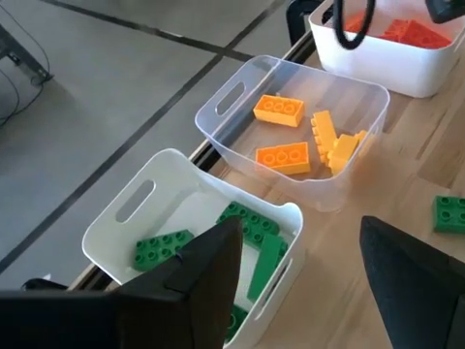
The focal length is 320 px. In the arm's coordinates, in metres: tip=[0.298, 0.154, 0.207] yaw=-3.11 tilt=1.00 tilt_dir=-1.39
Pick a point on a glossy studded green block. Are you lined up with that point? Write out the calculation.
Glossy studded green block: pixel (260, 226)
Where the gripper would land, going straight down: (346, 340)
Gap right in the image ≈ -0.077 m
Gap up in the image ≈ 0.111 m
Image right, in the arm's axes = (cos(yaw), sin(yaw)) = (cos(-3.11), sin(-3.11)) = (-1.000, -0.032)
Image up, in the arm's axes = (-sin(yaw), cos(yaw)) = (0.032, -1.000)
Move = gap right × image right + gap up × image up = -0.077 × (-1.000, -0.032) + 0.111 × (0.032, -1.000) = (0.081, -0.109) m
Target = tip + move = (0.298, 0.154) + (0.081, -0.109) = (0.379, 0.045) m
Length of the move = √(0.081² + (-0.109)²) = 0.136 m
Lined up (within 0.02 m)? 0.136 ≥ 0.02, so no
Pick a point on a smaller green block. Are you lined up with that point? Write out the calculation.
Smaller green block: pixel (274, 246)
Where the gripper would land, going straight down: (346, 340)
Gap right in the image ≈ -0.057 m
Gap up in the image ≈ 0.082 m
Image right, in the arm's axes = (cos(yaw), sin(yaw)) = (cos(-3.11), sin(-3.11)) = (-1.000, -0.032)
Image up, in the arm's axes = (-sin(yaw), cos(yaw)) = (0.032, -1.000)
Move = gap right × image right + gap up × image up = -0.057 × (-1.000, -0.032) + 0.082 × (0.032, -1.000) = (0.060, -0.080) m
Target = tip + move = (0.298, 0.154) + (0.060, -0.080) = (0.358, 0.074) m
Length of the move = √(0.060² + (-0.080)²) = 0.100 m
Lined up (within 0.02 m)? 0.100 ≥ 0.02, so no
